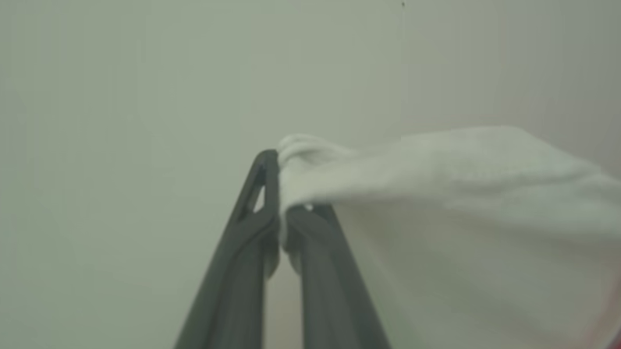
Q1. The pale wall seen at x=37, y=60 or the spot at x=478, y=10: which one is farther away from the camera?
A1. pale wall seen at x=37, y=60

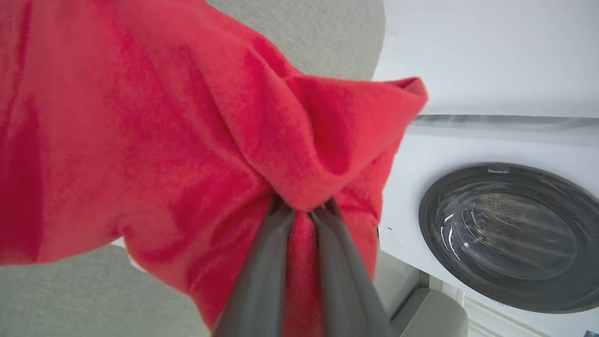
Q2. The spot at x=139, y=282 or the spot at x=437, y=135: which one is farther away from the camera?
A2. spot at x=437, y=135

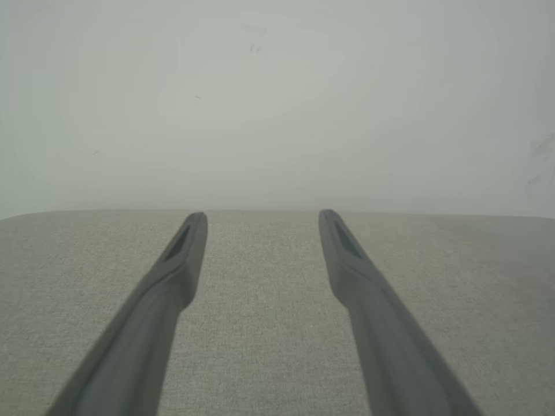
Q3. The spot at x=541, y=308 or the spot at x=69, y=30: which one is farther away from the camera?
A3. spot at x=69, y=30

